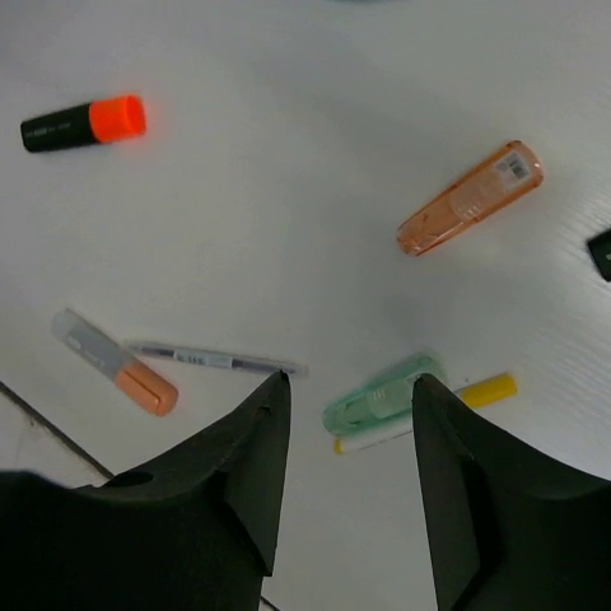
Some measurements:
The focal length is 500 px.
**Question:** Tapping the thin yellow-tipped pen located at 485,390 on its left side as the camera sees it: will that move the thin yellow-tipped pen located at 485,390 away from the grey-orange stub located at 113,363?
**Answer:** yes

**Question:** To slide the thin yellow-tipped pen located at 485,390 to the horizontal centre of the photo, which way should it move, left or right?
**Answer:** left

